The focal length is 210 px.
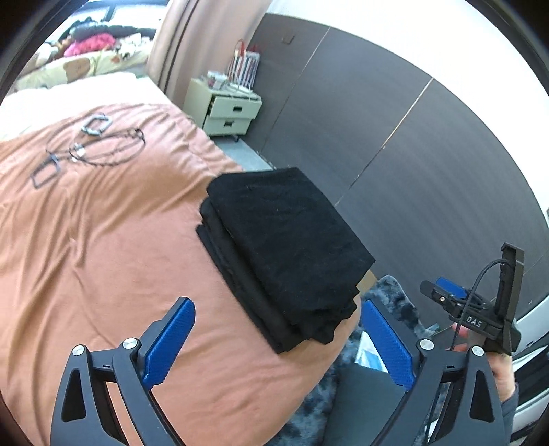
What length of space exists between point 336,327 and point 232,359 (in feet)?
0.711

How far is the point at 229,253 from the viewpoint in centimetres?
32.6

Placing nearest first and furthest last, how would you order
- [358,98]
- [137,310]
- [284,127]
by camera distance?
[137,310] → [358,98] → [284,127]

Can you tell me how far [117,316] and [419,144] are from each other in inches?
47.88

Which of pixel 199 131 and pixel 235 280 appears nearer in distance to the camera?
pixel 235 280

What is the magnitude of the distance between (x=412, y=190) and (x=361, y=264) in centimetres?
80.2

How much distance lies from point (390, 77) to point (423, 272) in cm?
107.4

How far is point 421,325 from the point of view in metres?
1.009

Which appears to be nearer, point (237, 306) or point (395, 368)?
point (395, 368)

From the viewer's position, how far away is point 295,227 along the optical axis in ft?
1.166

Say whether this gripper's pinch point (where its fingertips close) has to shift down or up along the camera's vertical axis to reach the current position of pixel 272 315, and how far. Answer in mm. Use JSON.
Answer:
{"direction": "down", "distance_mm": 81}

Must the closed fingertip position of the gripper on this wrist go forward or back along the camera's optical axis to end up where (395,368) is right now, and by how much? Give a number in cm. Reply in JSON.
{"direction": "back", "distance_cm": 5.9}

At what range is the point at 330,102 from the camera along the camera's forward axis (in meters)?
0.981

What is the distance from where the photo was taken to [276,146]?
4.382ft

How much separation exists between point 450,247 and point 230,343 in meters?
1.135

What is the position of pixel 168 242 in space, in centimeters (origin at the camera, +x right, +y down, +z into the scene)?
(-19.4, 1.1, 34.5)

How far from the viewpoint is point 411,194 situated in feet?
2.964

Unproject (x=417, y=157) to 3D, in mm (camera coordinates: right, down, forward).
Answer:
(690, -381, 813)

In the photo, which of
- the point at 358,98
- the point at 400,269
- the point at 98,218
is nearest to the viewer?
the point at 98,218

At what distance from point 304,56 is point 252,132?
26.65 inches

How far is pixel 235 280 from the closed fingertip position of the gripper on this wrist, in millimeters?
206

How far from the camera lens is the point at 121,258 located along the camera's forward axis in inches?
11.13

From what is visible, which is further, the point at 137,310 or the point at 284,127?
the point at 284,127

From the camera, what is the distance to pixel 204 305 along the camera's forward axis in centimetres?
30.7

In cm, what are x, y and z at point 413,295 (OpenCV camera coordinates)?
(83.2, 36.2, 105.6)

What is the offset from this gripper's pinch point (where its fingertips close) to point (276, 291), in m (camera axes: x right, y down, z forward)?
(0.000, 0.040, 0.148)

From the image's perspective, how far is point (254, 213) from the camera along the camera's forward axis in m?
0.341
